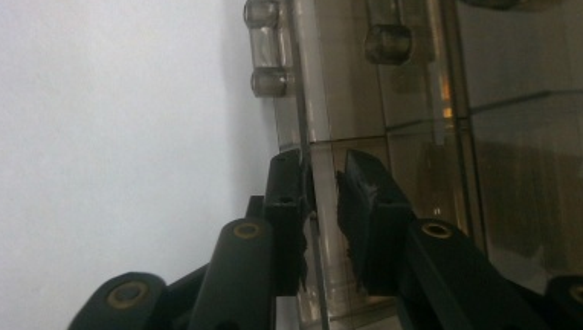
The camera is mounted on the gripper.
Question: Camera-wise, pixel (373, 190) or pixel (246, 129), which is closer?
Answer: pixel (373, 190)

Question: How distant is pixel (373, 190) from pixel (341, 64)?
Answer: 2.2 inches

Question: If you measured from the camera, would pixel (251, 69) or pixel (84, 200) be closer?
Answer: pixel (84, 200)

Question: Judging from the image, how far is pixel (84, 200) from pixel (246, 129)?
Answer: 2.5 inches

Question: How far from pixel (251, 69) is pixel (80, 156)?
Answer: 2.8 inches

